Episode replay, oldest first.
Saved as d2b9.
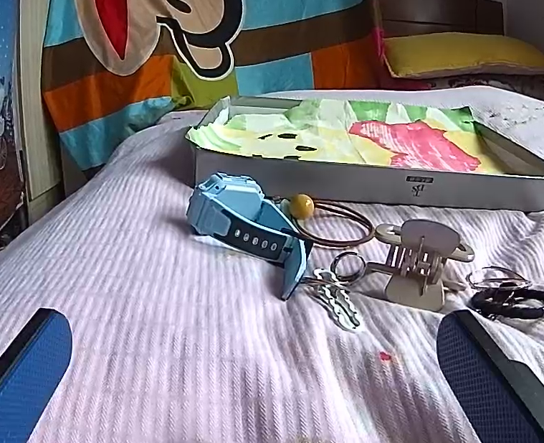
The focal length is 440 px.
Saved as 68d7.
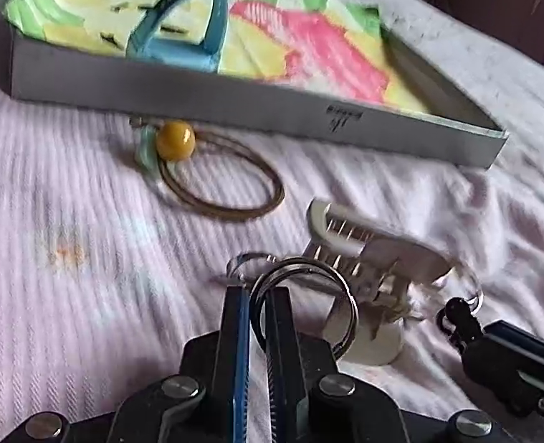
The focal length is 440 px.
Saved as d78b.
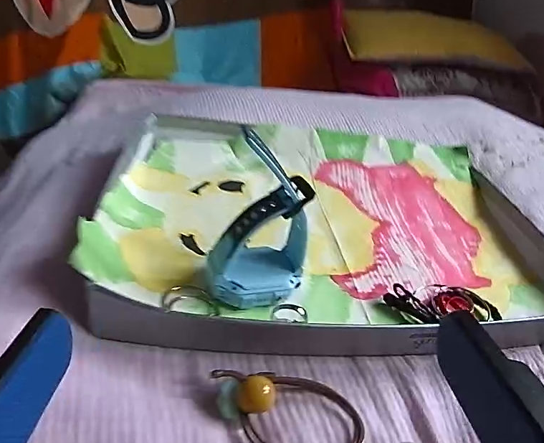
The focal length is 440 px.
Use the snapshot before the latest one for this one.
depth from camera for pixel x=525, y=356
~13.9 cm
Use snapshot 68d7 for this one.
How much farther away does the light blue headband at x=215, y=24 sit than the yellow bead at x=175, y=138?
~6.4 cm
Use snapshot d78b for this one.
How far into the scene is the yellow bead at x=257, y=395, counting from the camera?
~19.1 cm
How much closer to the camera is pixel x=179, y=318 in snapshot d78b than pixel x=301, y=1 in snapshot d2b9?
137.9 cm
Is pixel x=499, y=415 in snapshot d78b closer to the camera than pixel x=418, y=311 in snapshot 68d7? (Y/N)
Y
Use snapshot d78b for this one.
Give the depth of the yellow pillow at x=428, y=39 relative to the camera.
~123.3 cm
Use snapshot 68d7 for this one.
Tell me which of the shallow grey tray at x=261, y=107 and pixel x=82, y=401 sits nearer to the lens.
Pixel x=82, y=401
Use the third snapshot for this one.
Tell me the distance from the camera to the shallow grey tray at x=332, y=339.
~22.4 cm
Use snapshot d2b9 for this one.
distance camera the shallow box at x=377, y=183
~34.7 cm
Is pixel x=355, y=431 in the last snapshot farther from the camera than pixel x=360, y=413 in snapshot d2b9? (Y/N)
Y
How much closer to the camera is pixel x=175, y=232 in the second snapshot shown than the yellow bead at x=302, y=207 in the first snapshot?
14.7 cm
